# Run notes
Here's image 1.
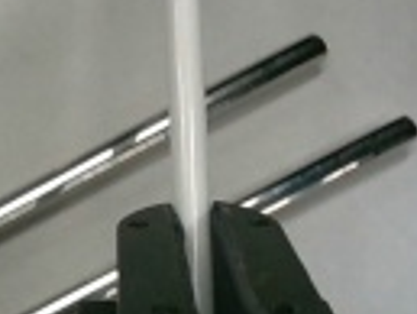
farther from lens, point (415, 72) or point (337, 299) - Point (415, 72).
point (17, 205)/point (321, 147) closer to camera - Point (17, 205).
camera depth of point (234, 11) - 7.5 inches.
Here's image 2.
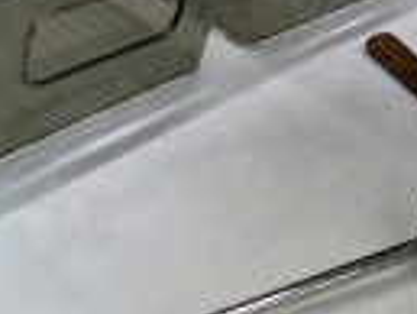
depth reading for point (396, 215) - 12.0 inches.
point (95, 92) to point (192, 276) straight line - 3.6 inches.
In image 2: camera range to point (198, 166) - 11.7 inches.
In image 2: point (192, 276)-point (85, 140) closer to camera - Point (192, 276).
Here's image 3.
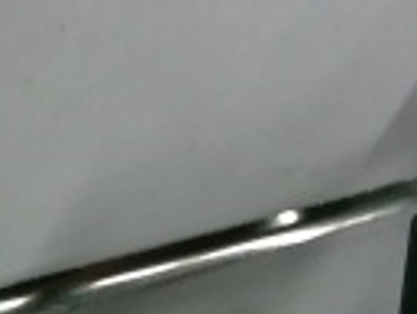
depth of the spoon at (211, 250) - 5.0 inches.
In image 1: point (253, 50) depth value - 7.3 inches.
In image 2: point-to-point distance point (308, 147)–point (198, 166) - 2.3 inches.
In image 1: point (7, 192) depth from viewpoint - 5.8 inches.
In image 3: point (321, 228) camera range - 5.1 inches.
